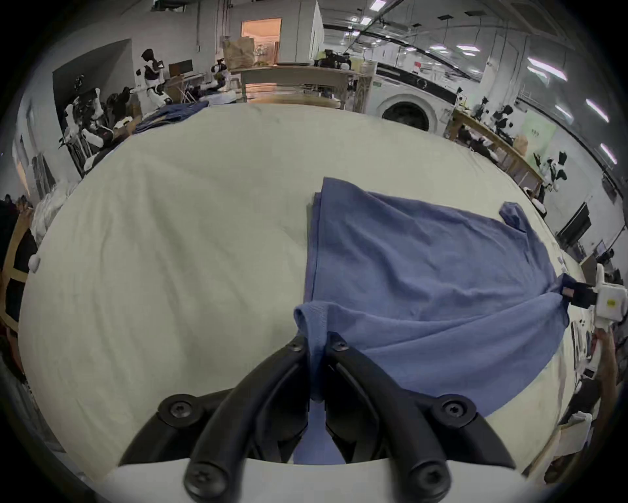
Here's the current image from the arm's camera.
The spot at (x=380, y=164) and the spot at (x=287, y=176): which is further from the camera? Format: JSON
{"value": "spot at (x=380, y=164)"}
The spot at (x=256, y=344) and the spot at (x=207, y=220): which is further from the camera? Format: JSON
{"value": "spot at (x=207, y=220)"}
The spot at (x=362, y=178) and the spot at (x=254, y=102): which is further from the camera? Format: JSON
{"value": "spot at (x=254, y=102)"}
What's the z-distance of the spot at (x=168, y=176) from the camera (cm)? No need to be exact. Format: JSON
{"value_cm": 23}
